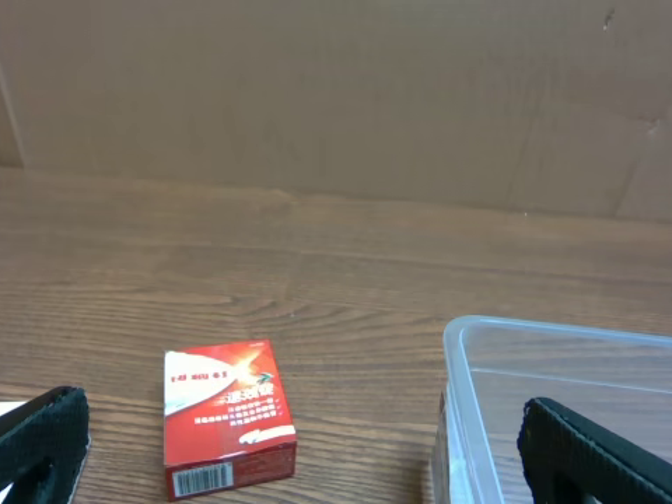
**Question:** In the left-right direction, how far is the container at 657,385 from the fingers in mm?
**Answer:** 192 to the right

**Question:** How far off is the container at 657,385 from whoever took this picture in mm? Number only.
**Answer:** 243

